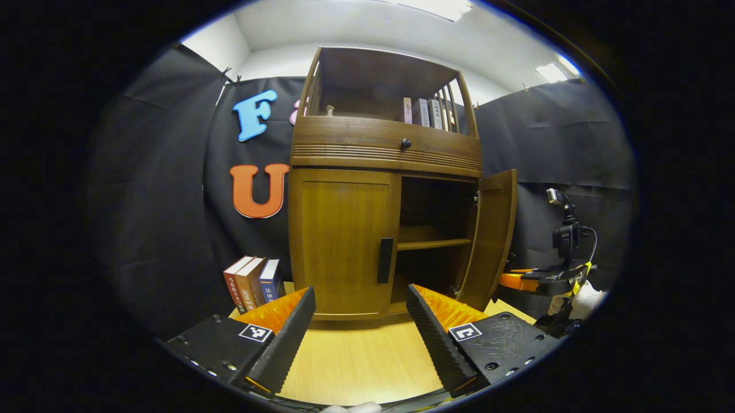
Operator: Depth-wise, pixel column 230, row 226 or pixel column 410, row 132: which comes first?
Robot: pixel column 410, row 132
Operator: What is the direct line distance between the shoe cabinet at column 385, row 171 and pixel column 339, row 202? (Unit: centimetres) Roughly is fine.
Robot: 14
Operator: Order pixel column 239, row 137 and pixel column 398, row 210 by distance to the camera: which is closest?
Robot: pixel column 398, row 210
Operator: What's the range from the camera to the shoe cabinet at column 385, row 171? (Unit: centimetres) Roughly is fine.
Robot: 44
Operator: Distance of pixel column 230, row 226 relative to pixel column 239, row 137? (Unit: centimetres) Roughly is fine.
Robot: 53
Operator: Judging from the image, how far is pixel column 398, row 210 from pixel column 394, row 323? (Unit: centimetres) Roughly is fine.
Robot: 47
